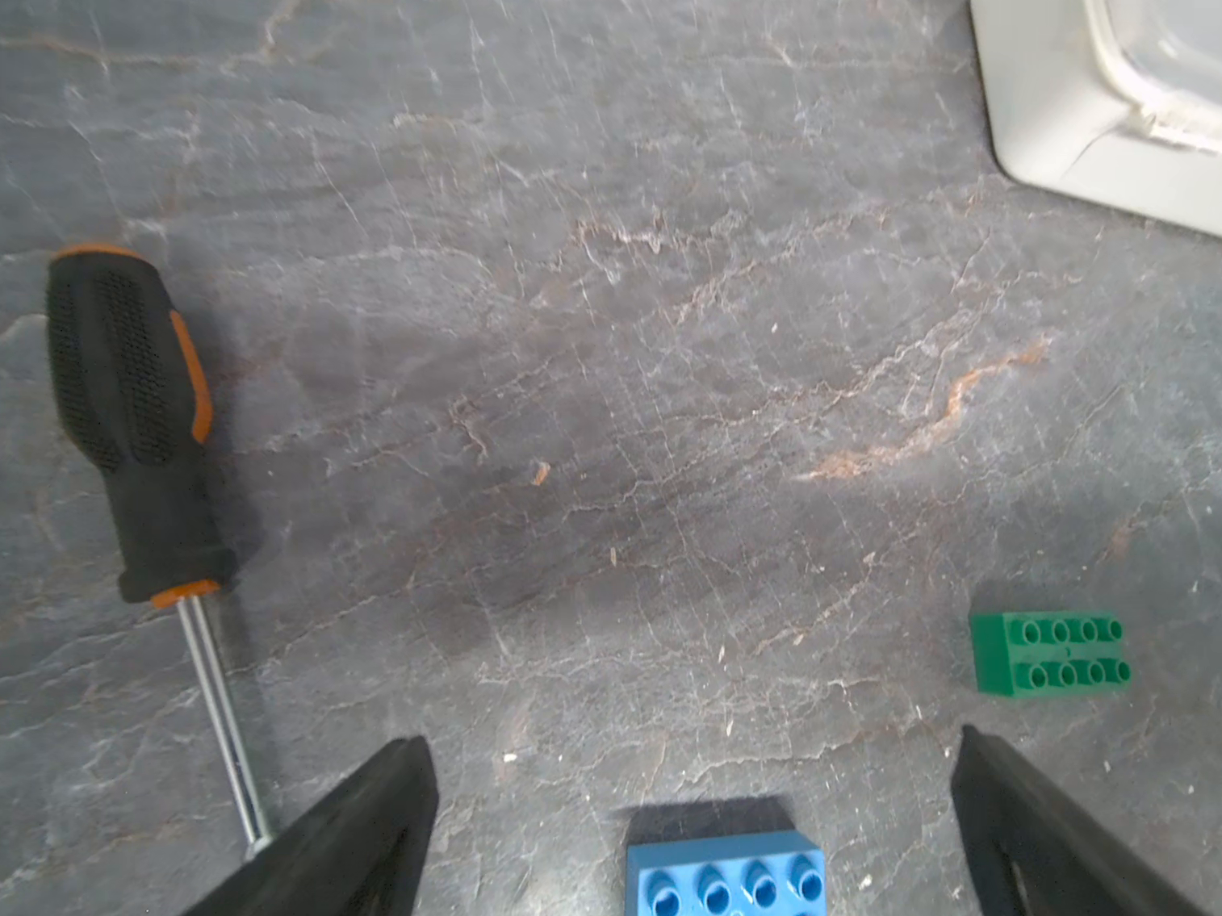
Which is the far one, the long blue brick at (729, 903) or the black-and-orange screwdriver? The long blue brick is further away.
At what distance from the camera does the long green brick at (1049, 652) appear? The depth is 0.226m.
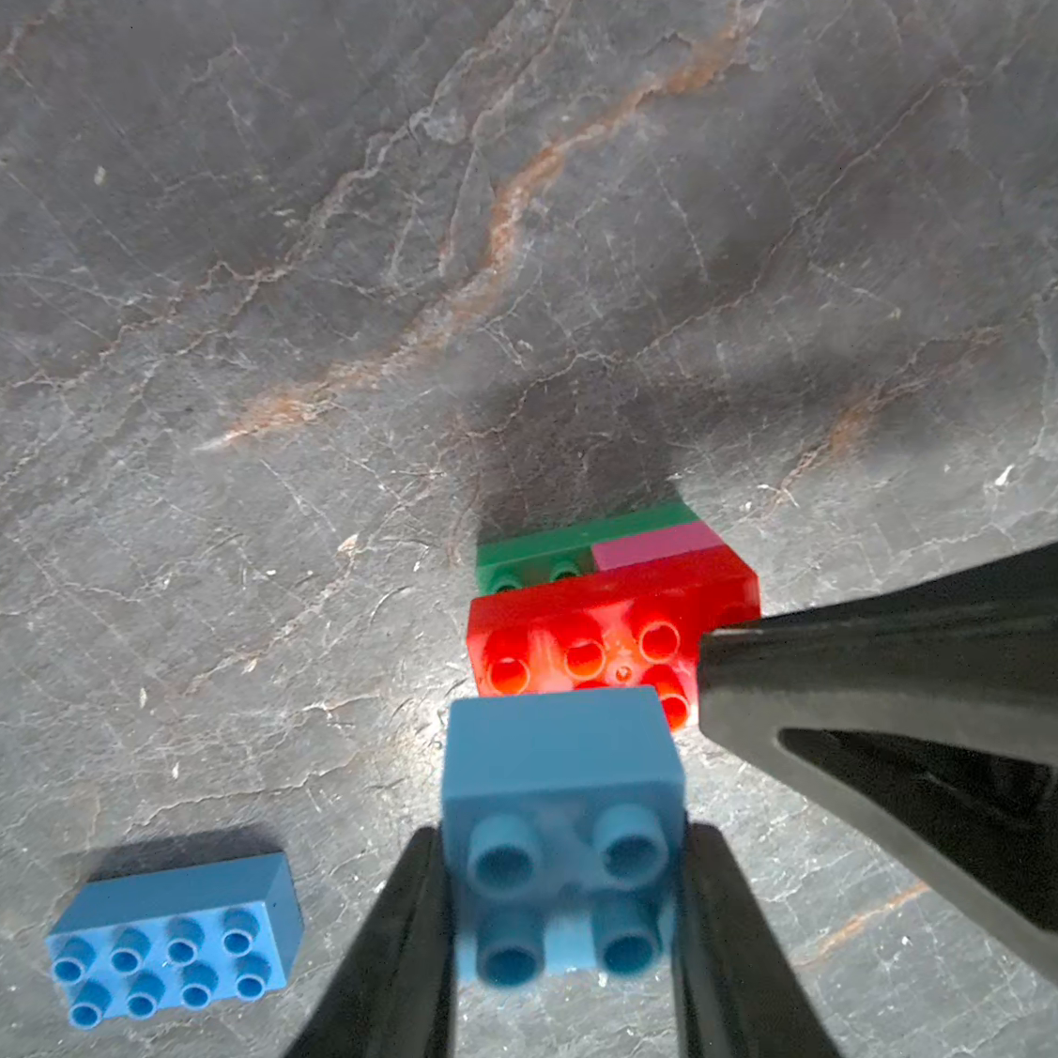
Which is the far one, the short blue brick at (560, 787) or the red brick at (583, 632)? The red brick is further away.
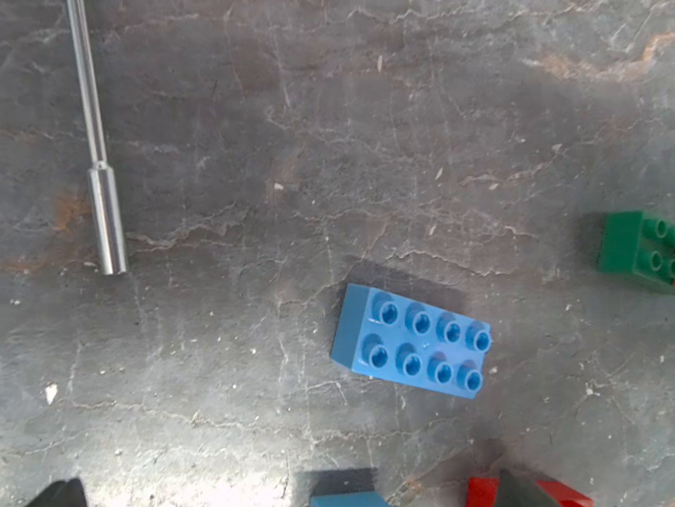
Which is the far one, the long blue brick at (411, 343) or the screwdriver? The long blue brick is further away.
